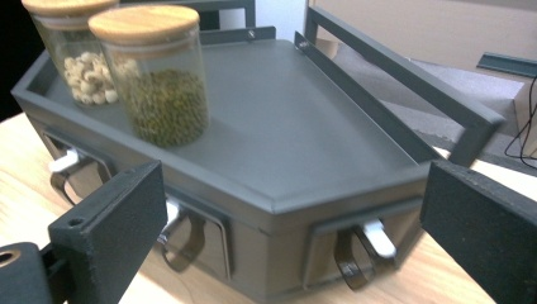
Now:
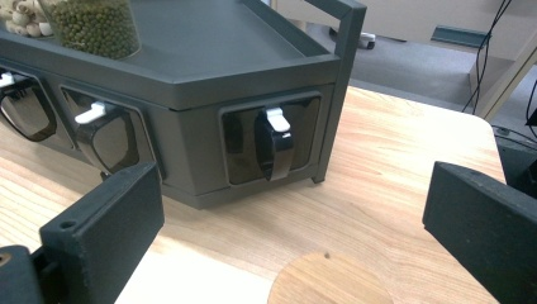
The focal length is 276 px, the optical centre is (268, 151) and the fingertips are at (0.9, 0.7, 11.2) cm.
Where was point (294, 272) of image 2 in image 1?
out of view
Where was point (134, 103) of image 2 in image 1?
[214, 211]
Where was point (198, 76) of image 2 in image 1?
[295, 198]
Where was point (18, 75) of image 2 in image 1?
[82, 153]
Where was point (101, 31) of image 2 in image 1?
[177, 117]
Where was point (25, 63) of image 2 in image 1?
[91, 143]
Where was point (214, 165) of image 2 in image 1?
[293, 273]
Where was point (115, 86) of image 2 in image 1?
[194, 190]
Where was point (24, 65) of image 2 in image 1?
[89, 144]
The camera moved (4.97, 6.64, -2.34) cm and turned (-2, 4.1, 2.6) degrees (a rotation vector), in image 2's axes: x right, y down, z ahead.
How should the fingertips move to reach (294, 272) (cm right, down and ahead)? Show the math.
Same point in image 1: out of view, so can't triangulate
Depth by eye ~ 14.8 cm
Right of the camera = (x - centre x) * depth / focal length = (294 - 268) * 14.8 / 276 = 1.4 cm
Down from the camera = (y - centre y) * depth / focal length = (272 - 151) * 14.8 / 276 = 6.5 cm
Offset = (right, down, depth) - fingertips = (1.4, 6.5, 14.8) - (0.9, 0.7, 11.2) = (0.5, 5.8, 3.6) cm
Is that point where the fingertips would close? no
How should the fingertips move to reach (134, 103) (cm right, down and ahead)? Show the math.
Same point in image 1: (214, 211)
Lens distortion: small
With the camera's turn undone = (214, 211) rotated by (2, -4.1, -2.6) degrees = (196, 205)
Disparity in y = 205 - 103 = 102 px
Pixels from centre = 205 - 151 = 54 px
Depth = (focal length * move down - pixels from centre * move ahead) / disparity = (276 * 6.64 - 54 * (-2.34)) / 102 = (1832.64 - (-126.36)) / 102 = 1959 / 102 = 19.2 cm
Right of the camera = (x - centre x) * depth / focal length = (134 - 268) * 19.2 / 276 = -9.3 cm
Down from the camera = (y - centre y) * depth / focal length = (103 - 151) * 19.2 / 276 = -3.3 cm
Offset = (right, down, depth) - fingertips = (-9.3, -3.3, 19.2) - (0.9, 0.7, 11.2) = (-10.2, -4.0, 8.0) cm
Is that point where the fingertips would close? no
